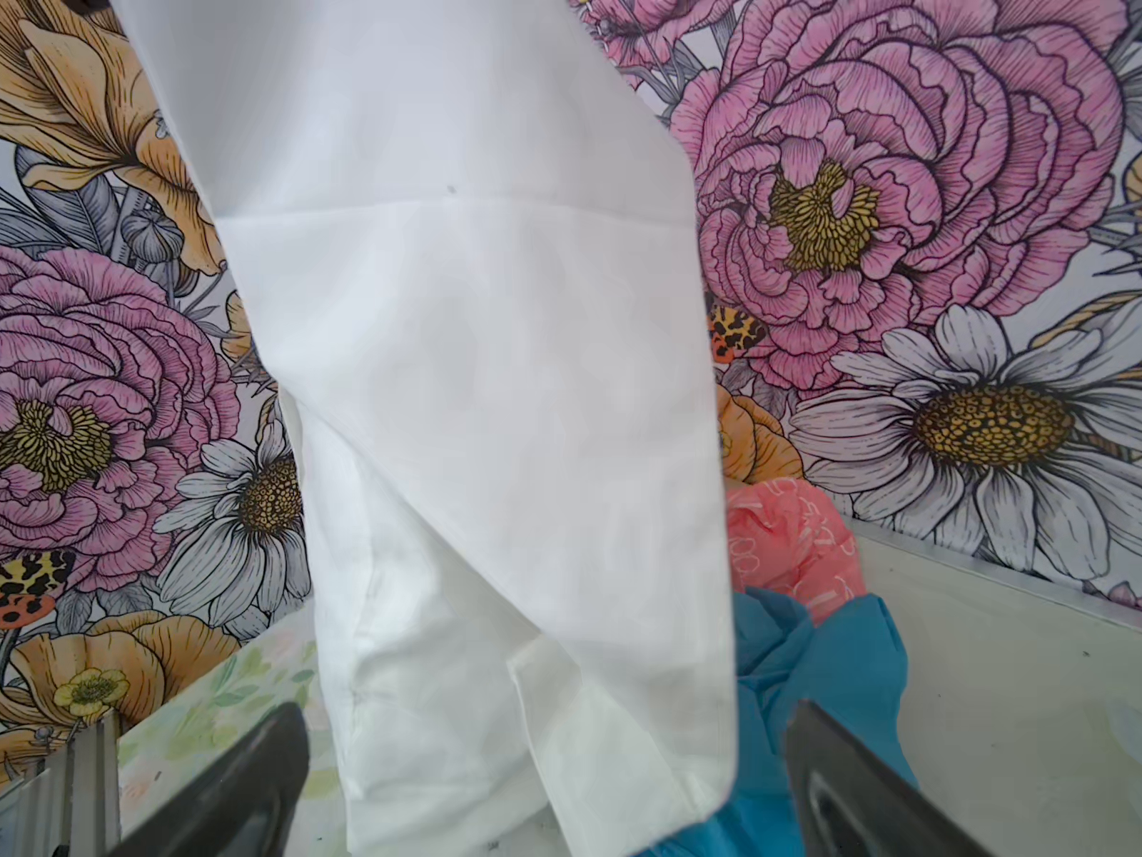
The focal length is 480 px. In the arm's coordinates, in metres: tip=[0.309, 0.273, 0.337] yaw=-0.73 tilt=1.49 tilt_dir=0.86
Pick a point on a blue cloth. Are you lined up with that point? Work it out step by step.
Blue cloth: pixel (829, 654)
Where the gripper would land if it went straight down: below the image
Offset right in the image ≈ 0.155 m
Offset up in the image ≈ 0.169 m
Image right, in the arm's axes = (cos(yaw), sin(yaw)) = (cos(-0.73), sin(-0.73)) = (0.745, -0.667)
Image up, in the arm's axes = (-sin(yaw), cos(yaw)) = (0.667, 0.745)
Move = offset right · image right + offset up · image up = 0.155 · (0.745, -0.667) + 0.169 · (0.667, 0.745) = (0.228, 0.023) m
Target = tip + move = (0.309, 0.273) + (0.228, 0.023) = (0.537, 0.296) m
Length of the move = √(0.228² + 0.023²) = 0.229 m
Lined up (within 0.02 m)? 0.229 ≥ 0.02, so no
